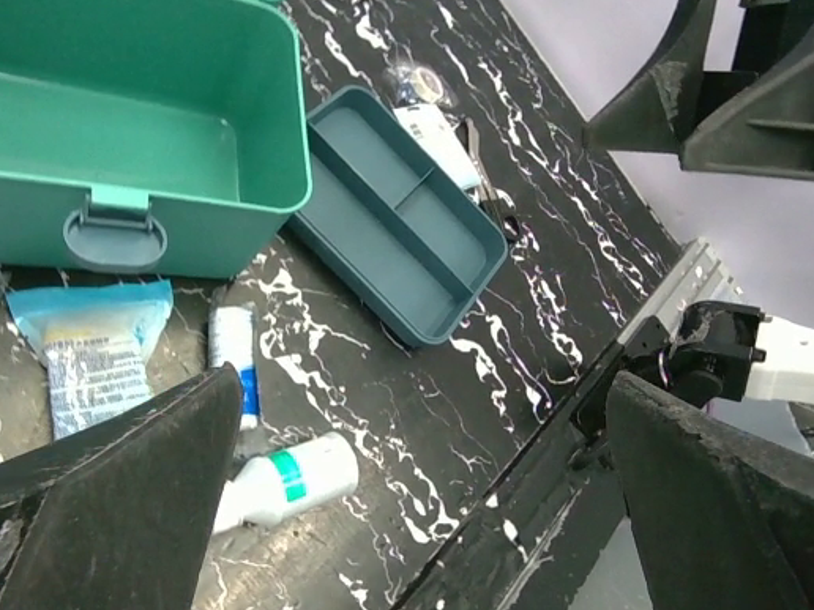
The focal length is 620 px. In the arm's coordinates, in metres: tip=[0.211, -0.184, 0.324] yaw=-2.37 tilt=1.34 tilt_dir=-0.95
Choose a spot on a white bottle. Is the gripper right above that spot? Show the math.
White bottle: pixel (292, 479)
Spot straight below the gripper: (153, 501)
Gap right in the image ~ 0.072 m
Gap up in the image ~ 0.015 m
Image right, in the arm's axes = (cos(yaw), sin(yaw)) = (cos(-2.37), sin(-2.37)) = (-0.717, -0.697)
Image up, in the arm's axes = (-sin(yaw), cos(yaw)) = (0.697, -0.717)
Move = gap right * image right + gap up * image up = 0.072 * (-0.717, -0.697) + 0.015 * (0.697, -0.717) = (-0.041, -0.061) m
Target = tip + move = (0.211, -0.184) + (-0.041, -0.061) = (0.170, -0.245) m
Distance to move = sqrt((-0.041)**2 + (-0.061)**2) = 0.073 m
Lined up (within 0.02 m)? 0.073 >= 0.02, so no
